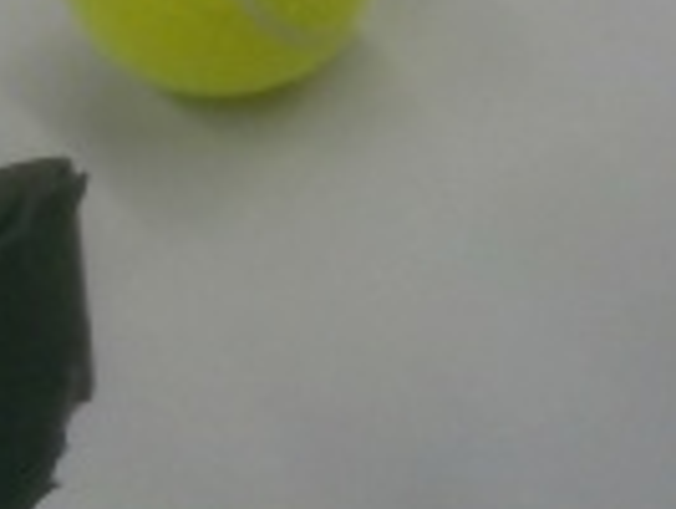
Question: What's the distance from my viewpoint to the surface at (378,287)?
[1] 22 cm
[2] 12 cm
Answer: [1]

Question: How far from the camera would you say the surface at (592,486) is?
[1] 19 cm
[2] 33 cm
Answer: [1]

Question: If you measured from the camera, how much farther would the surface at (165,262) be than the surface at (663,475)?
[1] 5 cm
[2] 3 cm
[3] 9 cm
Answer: [2]

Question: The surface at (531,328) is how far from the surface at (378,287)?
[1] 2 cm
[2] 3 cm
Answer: [2]

